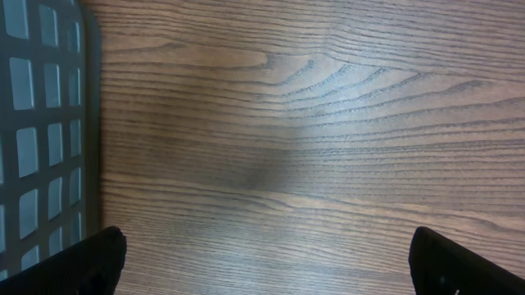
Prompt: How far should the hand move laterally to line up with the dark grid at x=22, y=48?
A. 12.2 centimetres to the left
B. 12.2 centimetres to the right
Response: A.

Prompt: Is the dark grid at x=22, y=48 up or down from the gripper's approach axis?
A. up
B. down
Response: A.

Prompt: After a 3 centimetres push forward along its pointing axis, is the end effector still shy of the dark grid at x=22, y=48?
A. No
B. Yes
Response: B.

